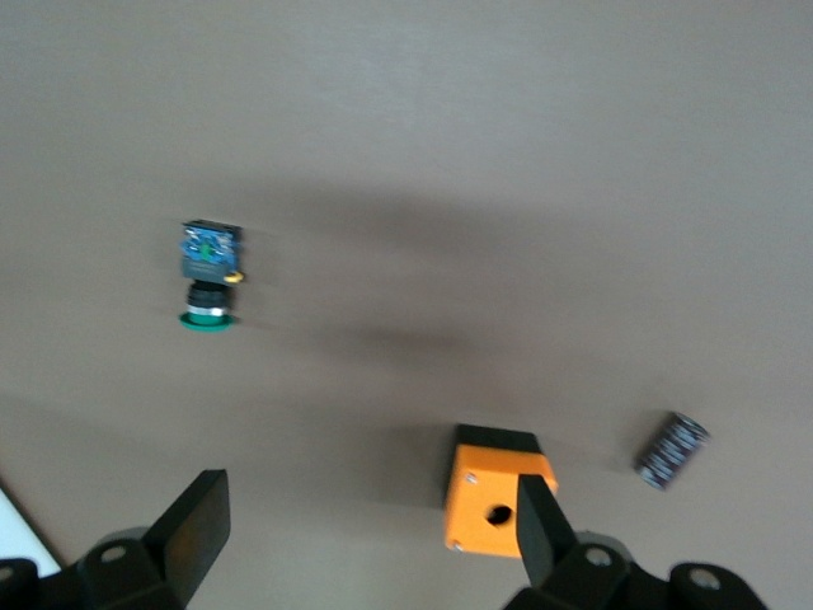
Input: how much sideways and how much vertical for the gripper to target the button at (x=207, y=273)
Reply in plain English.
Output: 5.2 in to the left and 2.4 in up in the gripper's frame.
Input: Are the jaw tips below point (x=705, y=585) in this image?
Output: No.
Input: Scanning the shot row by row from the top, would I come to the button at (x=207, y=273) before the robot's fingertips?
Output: Yes.
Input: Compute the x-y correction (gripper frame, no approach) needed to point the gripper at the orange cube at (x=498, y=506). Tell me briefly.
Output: Move 3.3 in to the right and 4.8 in down.
